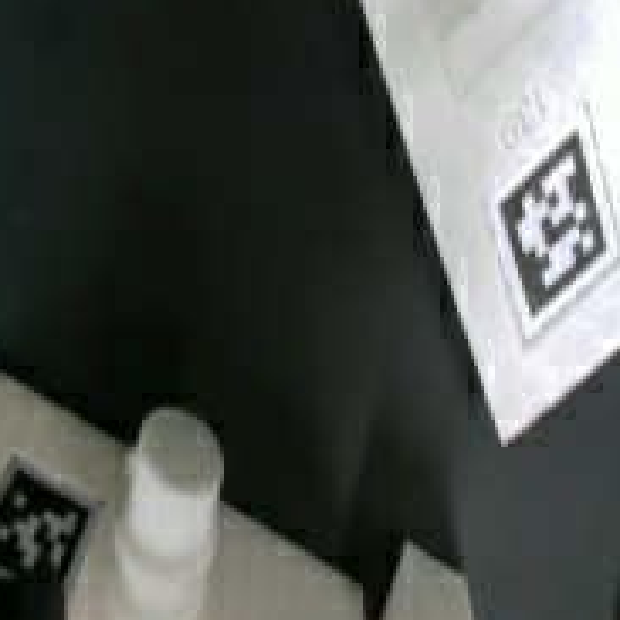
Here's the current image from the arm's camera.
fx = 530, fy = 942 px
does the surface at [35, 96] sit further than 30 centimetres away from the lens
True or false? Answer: false
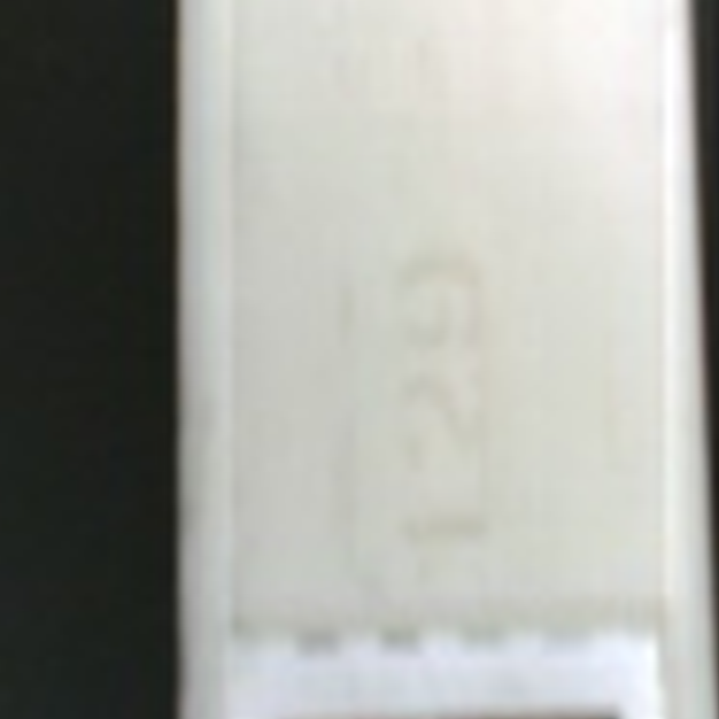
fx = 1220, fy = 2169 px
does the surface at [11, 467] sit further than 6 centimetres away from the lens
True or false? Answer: true
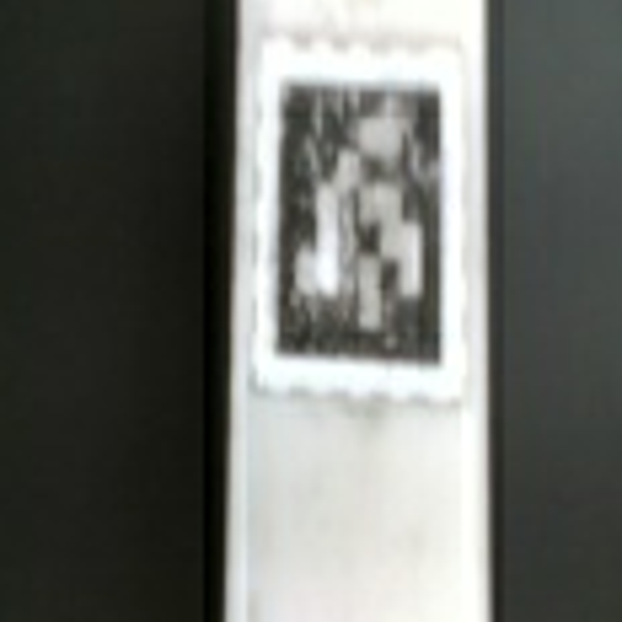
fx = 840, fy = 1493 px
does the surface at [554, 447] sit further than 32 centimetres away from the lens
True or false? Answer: false
